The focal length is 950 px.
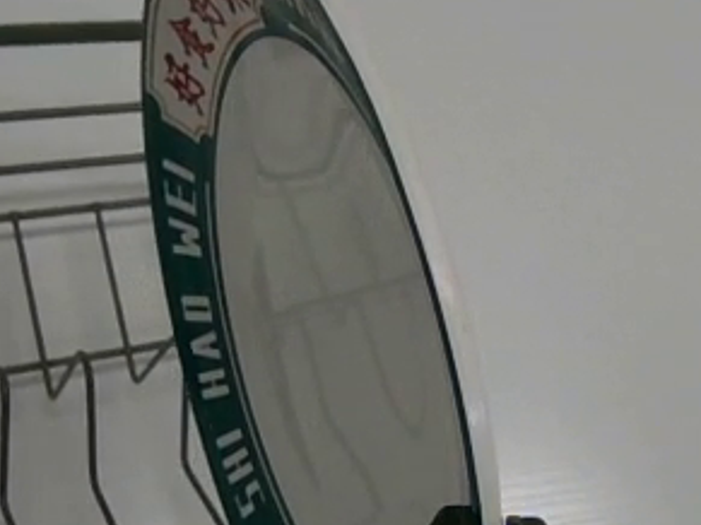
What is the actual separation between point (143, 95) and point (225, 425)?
0.087 metres

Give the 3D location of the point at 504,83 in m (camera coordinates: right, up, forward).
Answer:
(0.079, 0.090, 0.492)

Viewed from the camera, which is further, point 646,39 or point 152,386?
point 646,39

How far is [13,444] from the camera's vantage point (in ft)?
1.252

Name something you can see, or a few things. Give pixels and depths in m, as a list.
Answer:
- blue-rimmed plate (326, 364): 0.210 m

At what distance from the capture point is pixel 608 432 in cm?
43.2

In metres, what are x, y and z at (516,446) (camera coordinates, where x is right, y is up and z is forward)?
(0.075, -0.083, 0.420)

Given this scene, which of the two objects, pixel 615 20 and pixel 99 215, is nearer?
pixel 99 215

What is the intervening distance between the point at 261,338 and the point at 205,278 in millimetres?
28

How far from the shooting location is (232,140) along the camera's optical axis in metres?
0.229

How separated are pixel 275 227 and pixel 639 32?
14.58 inches

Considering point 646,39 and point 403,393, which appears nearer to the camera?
point 403,393

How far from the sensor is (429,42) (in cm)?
49.1

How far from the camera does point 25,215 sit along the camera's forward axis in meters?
0.413

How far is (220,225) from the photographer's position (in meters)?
0.244

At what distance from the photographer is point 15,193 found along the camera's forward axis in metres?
0.418

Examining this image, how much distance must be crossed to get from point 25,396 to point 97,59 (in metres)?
0.154

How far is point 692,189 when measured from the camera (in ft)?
1.621
